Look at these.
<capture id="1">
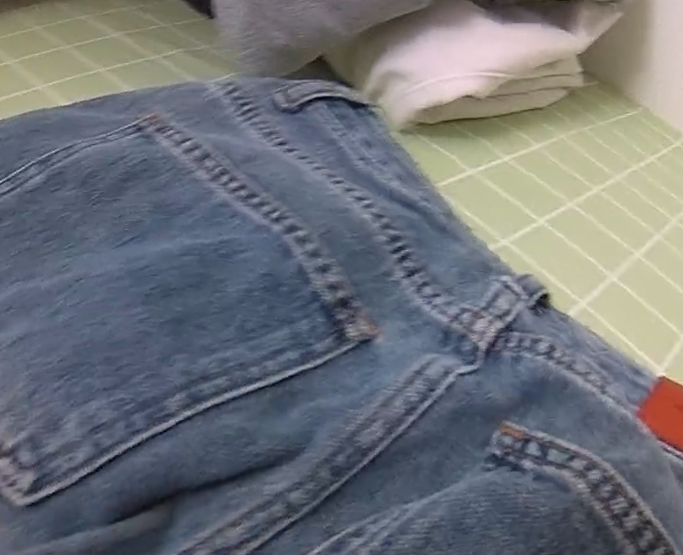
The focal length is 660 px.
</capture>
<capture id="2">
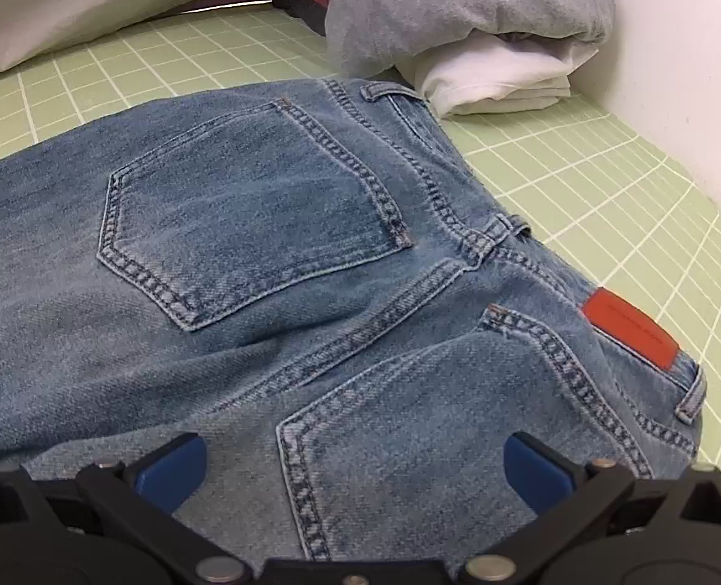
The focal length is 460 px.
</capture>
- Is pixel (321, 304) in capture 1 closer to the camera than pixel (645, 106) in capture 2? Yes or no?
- Yes
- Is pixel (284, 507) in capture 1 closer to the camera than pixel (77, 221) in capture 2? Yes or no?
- Yes
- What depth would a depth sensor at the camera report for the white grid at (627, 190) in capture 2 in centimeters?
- 37.2 centimeters
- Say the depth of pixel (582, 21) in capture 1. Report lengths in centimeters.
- 40.7 centimeters
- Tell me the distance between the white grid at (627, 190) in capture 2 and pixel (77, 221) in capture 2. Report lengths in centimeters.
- 43.0 centimeters
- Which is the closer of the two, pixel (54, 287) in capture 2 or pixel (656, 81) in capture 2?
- Pixel (54, 287) in capture 2
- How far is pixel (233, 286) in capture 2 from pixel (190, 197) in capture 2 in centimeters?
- 6.5 centimeters
